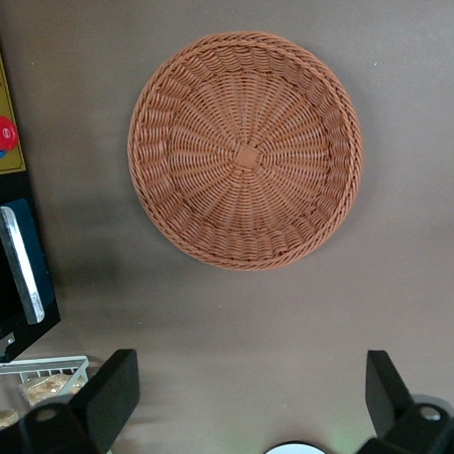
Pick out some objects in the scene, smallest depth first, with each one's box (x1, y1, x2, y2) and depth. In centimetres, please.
brown wicker basket: [128, 32, 363, 270], 52.0 cm
plastic wrapped bread: [21, 374, 85, 407], 61.3 cm

